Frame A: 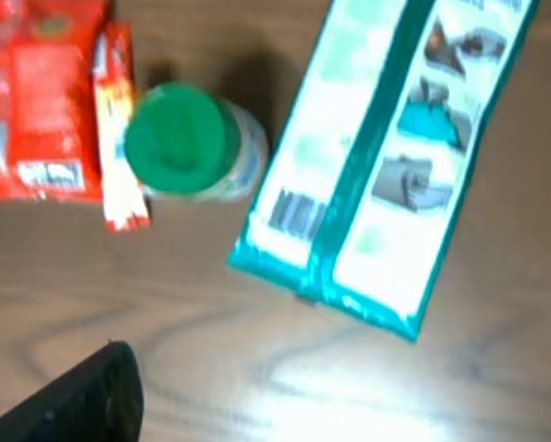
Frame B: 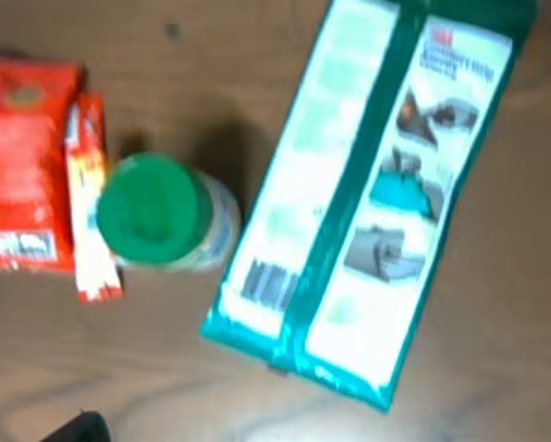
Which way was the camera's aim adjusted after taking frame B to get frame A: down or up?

down

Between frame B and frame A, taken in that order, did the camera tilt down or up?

down

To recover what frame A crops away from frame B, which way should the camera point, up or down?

up

